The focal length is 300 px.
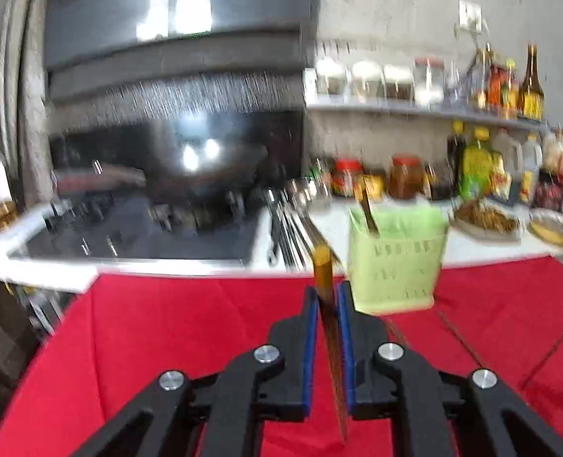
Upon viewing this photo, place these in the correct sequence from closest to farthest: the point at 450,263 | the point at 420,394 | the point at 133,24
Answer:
the point at 420,394 < the point at 450,263 < the point at 133,24

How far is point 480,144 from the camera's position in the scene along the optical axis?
0.780 metres

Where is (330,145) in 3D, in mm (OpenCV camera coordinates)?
(143, -245, 867)

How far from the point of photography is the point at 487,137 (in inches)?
29.97

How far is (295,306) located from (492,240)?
0.501m

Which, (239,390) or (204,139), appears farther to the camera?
(204,139)

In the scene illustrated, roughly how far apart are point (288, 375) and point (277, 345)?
0.047 ft

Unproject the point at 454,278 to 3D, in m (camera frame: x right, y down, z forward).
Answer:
(0.310, 0.094, 0.479)

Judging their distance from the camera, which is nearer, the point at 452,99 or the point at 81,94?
the point at 452,99

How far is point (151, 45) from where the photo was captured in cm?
71.1

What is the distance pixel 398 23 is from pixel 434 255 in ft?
2.355

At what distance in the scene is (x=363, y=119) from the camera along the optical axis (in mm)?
829

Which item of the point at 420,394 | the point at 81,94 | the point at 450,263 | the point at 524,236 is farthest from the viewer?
the point at 81,94

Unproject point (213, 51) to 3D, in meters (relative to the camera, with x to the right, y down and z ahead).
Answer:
(-0.204, -0.482, 0.725)

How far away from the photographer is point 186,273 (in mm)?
531

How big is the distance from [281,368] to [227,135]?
2.812ft

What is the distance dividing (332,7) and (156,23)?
1.658 feet

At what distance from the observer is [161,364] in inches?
13.52

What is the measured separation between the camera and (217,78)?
0.790 m

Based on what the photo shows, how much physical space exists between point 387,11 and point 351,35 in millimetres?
139

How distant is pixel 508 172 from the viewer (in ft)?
2.503

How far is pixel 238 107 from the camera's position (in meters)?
0.824
